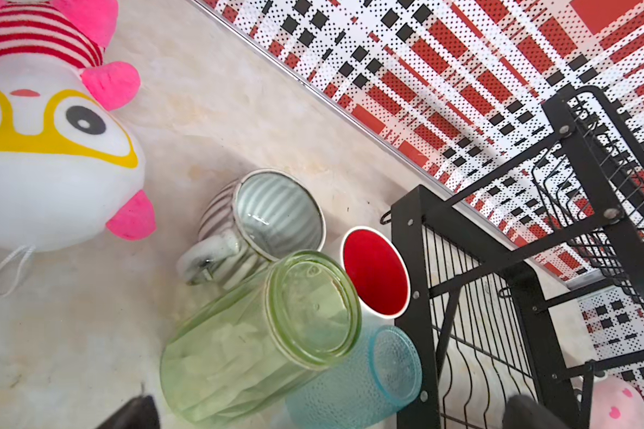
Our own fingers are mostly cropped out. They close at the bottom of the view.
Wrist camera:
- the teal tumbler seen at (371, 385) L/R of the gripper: Right.
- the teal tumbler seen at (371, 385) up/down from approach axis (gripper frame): Down 13.2 cm.
